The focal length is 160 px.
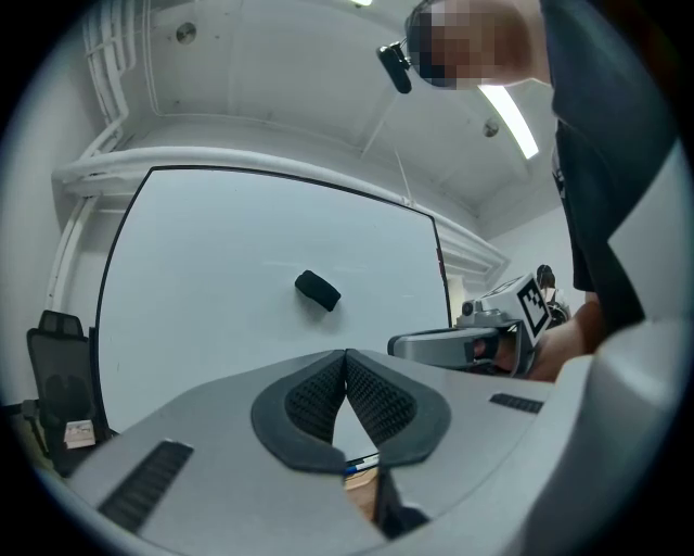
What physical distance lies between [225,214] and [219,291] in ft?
0.730

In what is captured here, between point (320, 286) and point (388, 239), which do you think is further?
point (388, 239)

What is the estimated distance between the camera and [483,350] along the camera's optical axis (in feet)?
0.402

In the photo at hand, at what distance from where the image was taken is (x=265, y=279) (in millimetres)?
390

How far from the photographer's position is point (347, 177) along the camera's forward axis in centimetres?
91.1

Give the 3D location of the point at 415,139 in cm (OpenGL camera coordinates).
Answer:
(92.0, 179.8, -170.3)

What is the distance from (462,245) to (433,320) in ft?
5.519

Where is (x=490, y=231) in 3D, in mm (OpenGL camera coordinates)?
(2930, 874, -2627)

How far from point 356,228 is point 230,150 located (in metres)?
0.836

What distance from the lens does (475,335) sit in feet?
0.392

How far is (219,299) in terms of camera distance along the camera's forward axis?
33.6 centimetres

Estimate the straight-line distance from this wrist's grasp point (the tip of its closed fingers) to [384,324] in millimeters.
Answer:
401

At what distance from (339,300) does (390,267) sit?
21.9 cm

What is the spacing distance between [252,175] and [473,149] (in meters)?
2.913

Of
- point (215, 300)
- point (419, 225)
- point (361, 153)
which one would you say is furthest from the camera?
point (361, 153)

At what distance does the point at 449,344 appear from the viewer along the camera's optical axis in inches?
4.70

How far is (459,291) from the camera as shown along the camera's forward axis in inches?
85.18

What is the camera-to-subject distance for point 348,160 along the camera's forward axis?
165.4 cm

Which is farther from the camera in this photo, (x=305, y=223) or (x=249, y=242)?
(x=305, y=223)

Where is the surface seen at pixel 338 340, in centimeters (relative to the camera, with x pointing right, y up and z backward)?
(-2.0, -17.6, -41.9)

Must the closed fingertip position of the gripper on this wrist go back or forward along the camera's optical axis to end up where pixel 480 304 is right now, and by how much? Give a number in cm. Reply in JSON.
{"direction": "forward", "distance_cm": 5.9}

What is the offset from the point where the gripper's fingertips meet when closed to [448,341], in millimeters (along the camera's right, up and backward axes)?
(79, -3, -10)

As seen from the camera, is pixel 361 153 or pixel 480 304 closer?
pixel 480 304

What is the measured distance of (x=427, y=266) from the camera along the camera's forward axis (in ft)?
2.036

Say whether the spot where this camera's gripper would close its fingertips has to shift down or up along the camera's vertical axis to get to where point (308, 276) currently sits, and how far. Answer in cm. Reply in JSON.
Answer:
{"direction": "up", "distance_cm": 5.0}

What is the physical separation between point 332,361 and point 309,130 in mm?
2282

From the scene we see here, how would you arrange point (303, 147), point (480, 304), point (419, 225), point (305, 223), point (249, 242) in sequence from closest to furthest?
1. point (480, 304)
2. point (249, 242)
3. point (305, 223)
4. point (419, 225)
5. point (303, 147)
